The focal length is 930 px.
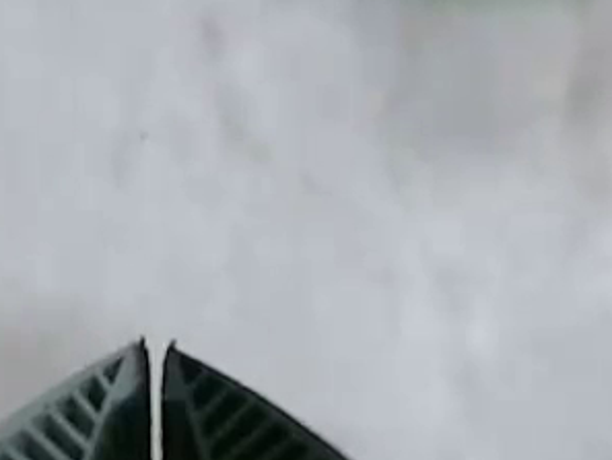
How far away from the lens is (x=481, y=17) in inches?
7.62

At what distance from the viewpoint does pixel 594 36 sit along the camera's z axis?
0.632ft

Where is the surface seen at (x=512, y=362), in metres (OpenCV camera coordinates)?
(0.038, 0.024, 0.180)

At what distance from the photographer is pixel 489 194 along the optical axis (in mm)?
186

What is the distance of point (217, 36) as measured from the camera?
7.61 inches

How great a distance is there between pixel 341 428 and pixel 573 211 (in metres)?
0.06

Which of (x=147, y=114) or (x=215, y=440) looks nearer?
(x=215, y=440)

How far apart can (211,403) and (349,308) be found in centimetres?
6.6

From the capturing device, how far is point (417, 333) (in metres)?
0.18

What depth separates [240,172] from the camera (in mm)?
187

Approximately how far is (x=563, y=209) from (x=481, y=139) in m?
0.02

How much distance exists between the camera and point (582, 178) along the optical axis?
187 millimetres

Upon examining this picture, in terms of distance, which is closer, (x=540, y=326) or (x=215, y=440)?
(x=215, y=440)

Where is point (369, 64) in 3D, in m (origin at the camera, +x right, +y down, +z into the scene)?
(0.013, -0.034, 0.192)

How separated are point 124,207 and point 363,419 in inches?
2.45

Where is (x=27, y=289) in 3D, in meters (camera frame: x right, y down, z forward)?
(-0.056, 0.012, 0.183)

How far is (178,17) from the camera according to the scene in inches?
7.65

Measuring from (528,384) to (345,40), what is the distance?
76 mm

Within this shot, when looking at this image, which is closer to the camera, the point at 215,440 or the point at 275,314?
the point at 215,440

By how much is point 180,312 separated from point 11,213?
1.61 inches

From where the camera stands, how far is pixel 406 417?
178 millimetres
